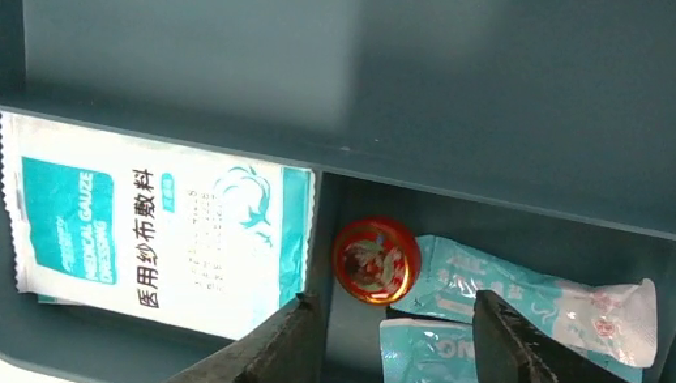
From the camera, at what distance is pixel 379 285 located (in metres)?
0.155

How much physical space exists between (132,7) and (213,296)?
0.082 metres

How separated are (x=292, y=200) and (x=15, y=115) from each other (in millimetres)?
87

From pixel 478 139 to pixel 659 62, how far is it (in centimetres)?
4.8

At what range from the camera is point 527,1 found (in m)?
0.139

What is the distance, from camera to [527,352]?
94mm

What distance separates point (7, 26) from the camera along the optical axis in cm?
17.0

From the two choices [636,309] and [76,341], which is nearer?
[636,309]

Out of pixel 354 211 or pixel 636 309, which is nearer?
pixel 636 309

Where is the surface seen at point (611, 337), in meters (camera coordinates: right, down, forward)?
(0.072, 0.038, 0.140)

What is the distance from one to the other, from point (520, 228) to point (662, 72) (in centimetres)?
5.3

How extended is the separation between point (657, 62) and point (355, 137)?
79mm

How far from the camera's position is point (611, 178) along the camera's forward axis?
0.140 meters

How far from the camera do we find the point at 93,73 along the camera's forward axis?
16.9 cm

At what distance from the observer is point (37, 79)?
0.175 meters

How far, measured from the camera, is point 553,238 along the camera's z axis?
0.147 meters

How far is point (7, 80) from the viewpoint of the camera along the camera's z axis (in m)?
0.174

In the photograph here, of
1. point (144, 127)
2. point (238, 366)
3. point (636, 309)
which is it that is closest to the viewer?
point (238, 366)

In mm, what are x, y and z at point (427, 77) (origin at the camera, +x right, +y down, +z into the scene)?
(24, -30, 148)

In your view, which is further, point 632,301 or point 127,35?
point 127,35

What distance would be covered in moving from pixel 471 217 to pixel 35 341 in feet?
0.456

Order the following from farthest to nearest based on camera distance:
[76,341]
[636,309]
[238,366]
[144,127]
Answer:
1. [76,341]
2. [144,127]
3. [636,309]
4. [238,366]

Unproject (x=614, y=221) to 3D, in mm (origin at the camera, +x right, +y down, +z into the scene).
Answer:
(65, 7, 126)
